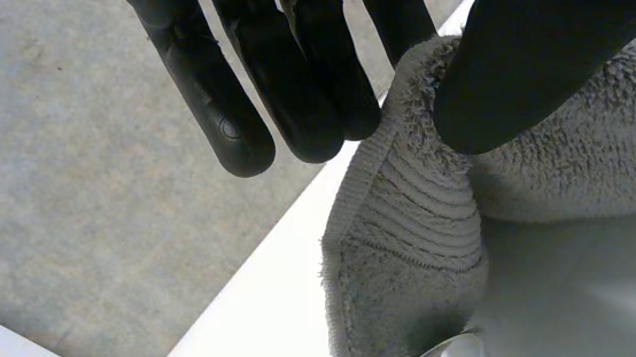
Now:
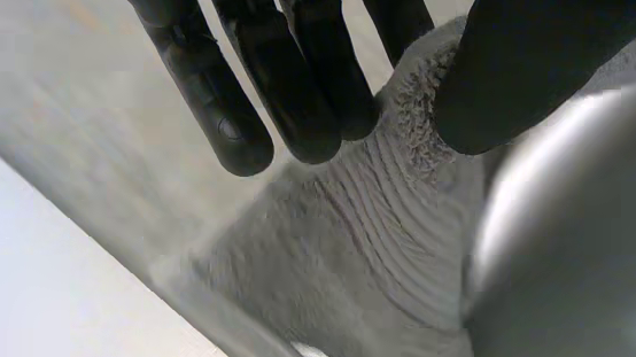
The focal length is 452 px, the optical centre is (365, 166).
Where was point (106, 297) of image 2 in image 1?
out of view
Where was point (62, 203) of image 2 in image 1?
out of view
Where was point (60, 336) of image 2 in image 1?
out of view
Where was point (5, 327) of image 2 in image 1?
out of view
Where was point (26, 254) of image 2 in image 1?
out of view
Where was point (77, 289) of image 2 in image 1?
out of view
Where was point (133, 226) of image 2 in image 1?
out of view
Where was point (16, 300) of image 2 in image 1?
out of view
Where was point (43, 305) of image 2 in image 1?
out of view
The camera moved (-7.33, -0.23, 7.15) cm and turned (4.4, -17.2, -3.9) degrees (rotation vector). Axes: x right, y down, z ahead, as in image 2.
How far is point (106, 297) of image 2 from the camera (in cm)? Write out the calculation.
In image 1: out of view, so can't triangulate
Estimated depth: about 57.0 cm
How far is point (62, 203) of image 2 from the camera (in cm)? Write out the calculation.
In image 1: out of view, so can't triangulate
Estimated depth: about 64.3 cm
